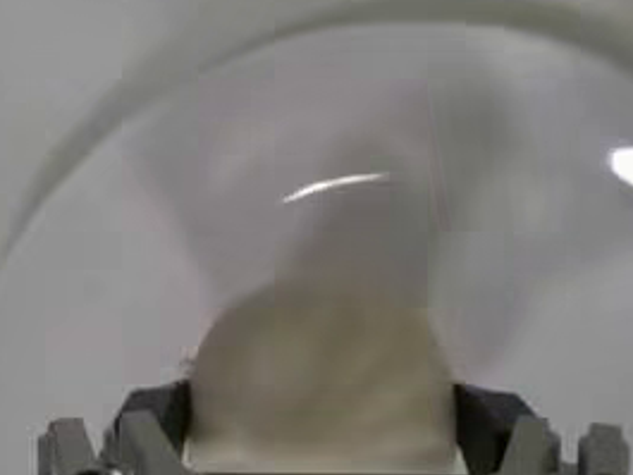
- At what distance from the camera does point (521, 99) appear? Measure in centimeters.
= 26.9
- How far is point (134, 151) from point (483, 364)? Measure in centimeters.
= 14.4
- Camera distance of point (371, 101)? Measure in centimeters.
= 26.8
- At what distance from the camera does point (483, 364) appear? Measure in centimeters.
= 28.5
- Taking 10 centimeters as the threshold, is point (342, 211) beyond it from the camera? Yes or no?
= yes
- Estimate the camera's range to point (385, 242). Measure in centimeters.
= 28.0
